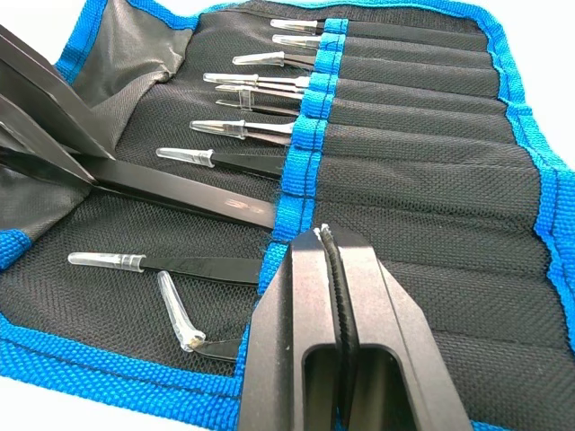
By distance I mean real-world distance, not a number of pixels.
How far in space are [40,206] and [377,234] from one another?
11.7 cm

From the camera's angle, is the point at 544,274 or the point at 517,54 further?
the point at 517,54

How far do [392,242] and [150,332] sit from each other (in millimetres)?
77

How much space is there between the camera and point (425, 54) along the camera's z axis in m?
0.188

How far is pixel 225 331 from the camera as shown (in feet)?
0.325

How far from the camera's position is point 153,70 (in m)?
0.179

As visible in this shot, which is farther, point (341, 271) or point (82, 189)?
point (82, 189)

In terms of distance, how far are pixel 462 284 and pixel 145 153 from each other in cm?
12.5

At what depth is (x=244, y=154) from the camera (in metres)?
0.136

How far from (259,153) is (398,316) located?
9.1 cm

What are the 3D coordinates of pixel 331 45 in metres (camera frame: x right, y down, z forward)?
(0.024, -0.091, 0.190)

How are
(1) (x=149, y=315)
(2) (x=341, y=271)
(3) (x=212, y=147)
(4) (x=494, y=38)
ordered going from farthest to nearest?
(4) (x=494, y=38) > (3) (x=212, y=147) > (1) (x=149, y=315) > (2) (x=341, y=271)

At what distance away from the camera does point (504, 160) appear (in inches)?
5.01

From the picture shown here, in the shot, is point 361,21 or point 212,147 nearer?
point 212,147

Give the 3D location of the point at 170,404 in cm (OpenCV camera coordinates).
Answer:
(-2.8, 4.5, 8.4)

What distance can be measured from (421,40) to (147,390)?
20.9cm

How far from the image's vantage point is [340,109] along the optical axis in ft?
0.493

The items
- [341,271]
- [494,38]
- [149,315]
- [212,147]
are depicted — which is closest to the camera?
[341,271]

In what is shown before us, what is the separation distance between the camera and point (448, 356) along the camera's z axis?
89mm

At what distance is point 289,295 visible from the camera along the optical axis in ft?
0.221

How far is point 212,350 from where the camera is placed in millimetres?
93

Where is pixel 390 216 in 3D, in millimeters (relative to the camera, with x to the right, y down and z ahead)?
(34, 1, 117)

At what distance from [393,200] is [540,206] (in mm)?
46
